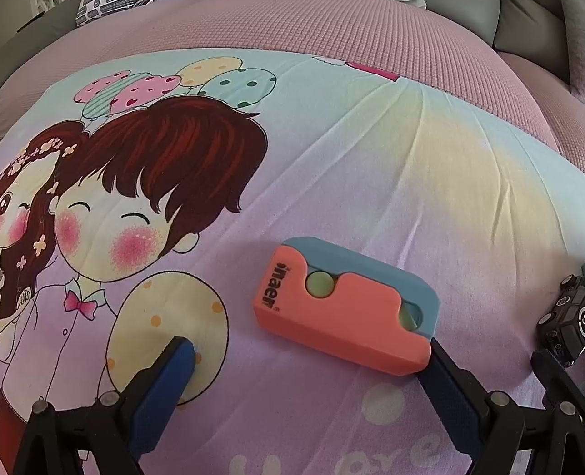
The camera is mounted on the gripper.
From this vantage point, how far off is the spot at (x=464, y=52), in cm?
29.3 centimetres
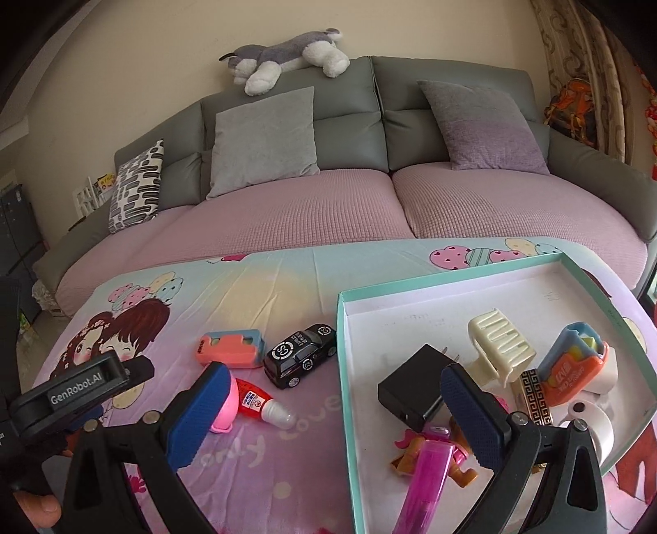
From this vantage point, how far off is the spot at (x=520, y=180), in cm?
51.7 centimetres
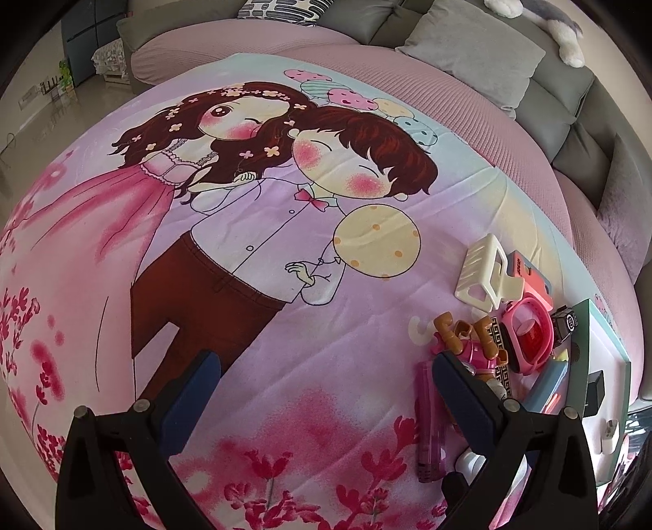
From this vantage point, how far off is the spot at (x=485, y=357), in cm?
12.2 centimetres
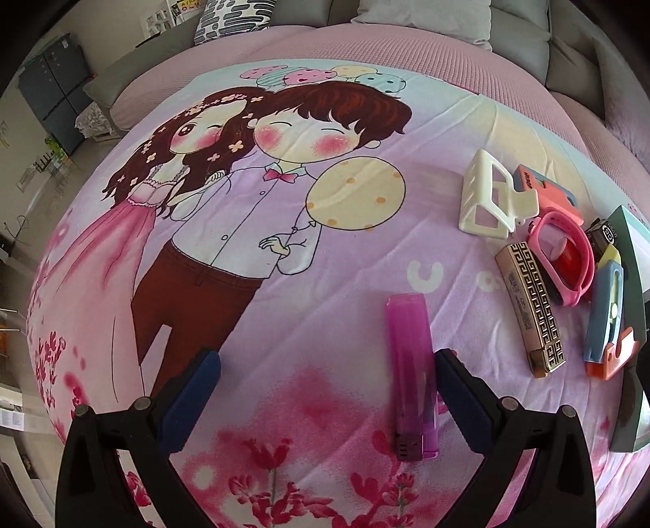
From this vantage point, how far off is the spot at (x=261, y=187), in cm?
16.2 centimetres
